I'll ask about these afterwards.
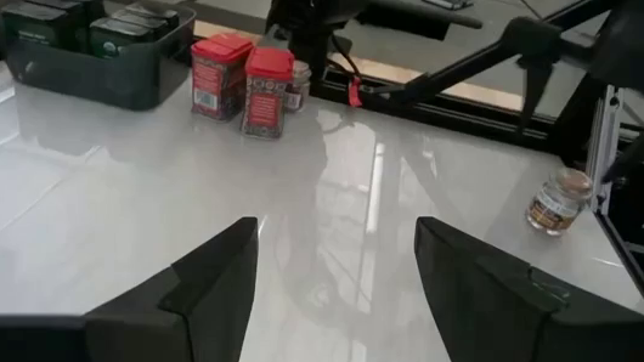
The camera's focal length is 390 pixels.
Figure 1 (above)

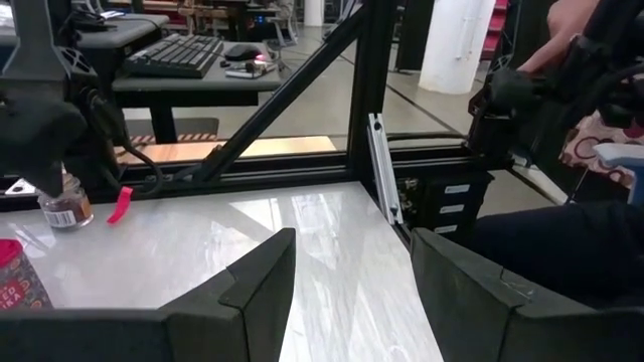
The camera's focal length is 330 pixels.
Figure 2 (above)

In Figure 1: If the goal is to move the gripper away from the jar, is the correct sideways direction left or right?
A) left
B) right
A)
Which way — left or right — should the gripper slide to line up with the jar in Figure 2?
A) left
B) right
A)
